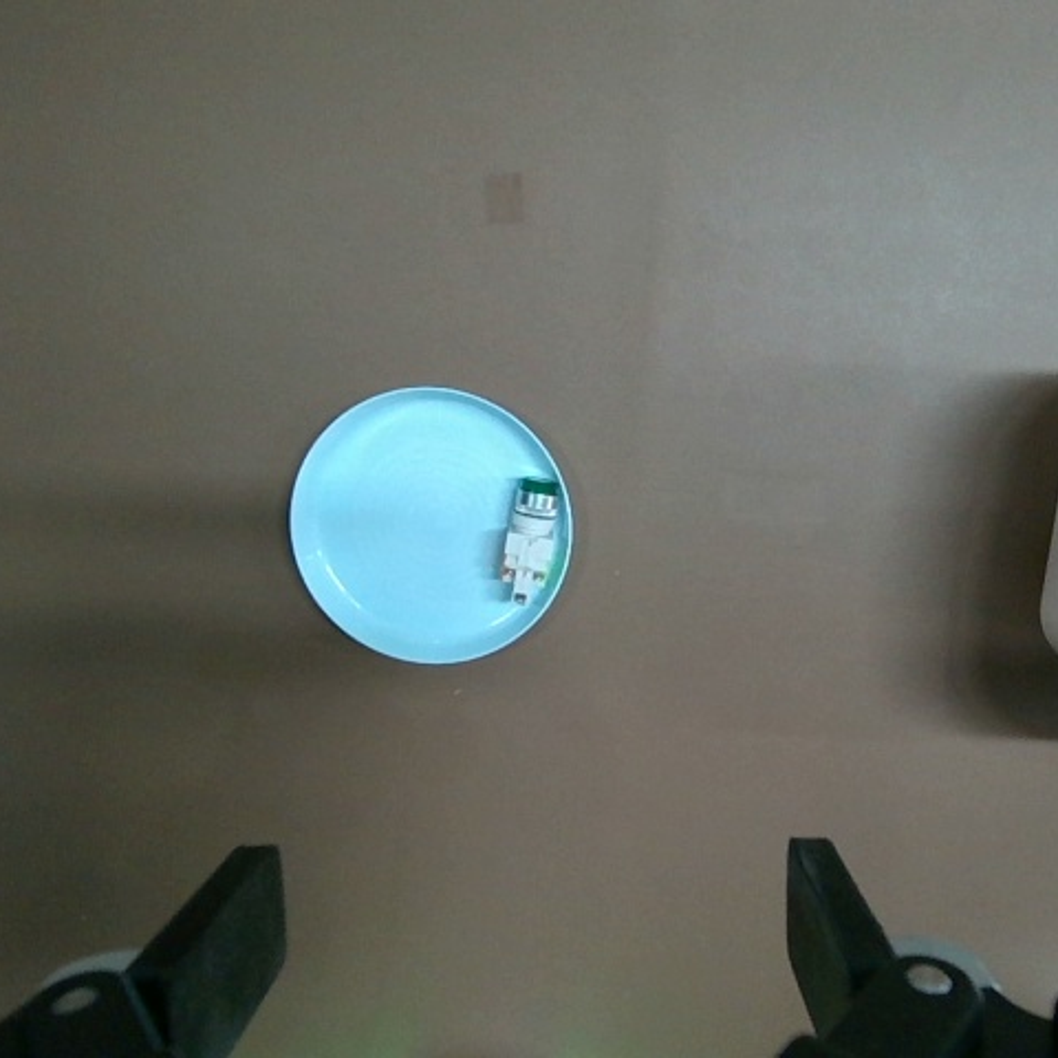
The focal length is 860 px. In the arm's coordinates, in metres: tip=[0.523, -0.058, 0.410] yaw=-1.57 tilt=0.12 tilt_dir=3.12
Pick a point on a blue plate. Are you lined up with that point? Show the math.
Blue plate: pixel (402, 494)
Going straight down, the gripper lands at: (579, 500)
Offset right in the picture ≈ -0.118 m
Offset up in the picture ≈ 0.007 m
Picture right, in the arm's axes = (cos(yaw), sin(yaw)) = (cos(-1.57), sin(-1.57)) = (0.001, -1.000)
Picture up, in the arm's axes = (-sin(yaw), cos(yaw)) = (1.000, 0.001)
Move = offset right · picture right + offset up · picture up = -0.118 · (0.001, -1.000) + 0.007 · (1.000, 0.001) = (0.007, 0.118) m
New position = tip + move = (0.523, -0.058) + (0.007, 0.118) = (0.530, 0.060) m
Distance to move = √(0.007² + 0.118²) = 0.118 m
Lined up (within 0.02 m)? 0.118 ≥ 0.02, so no
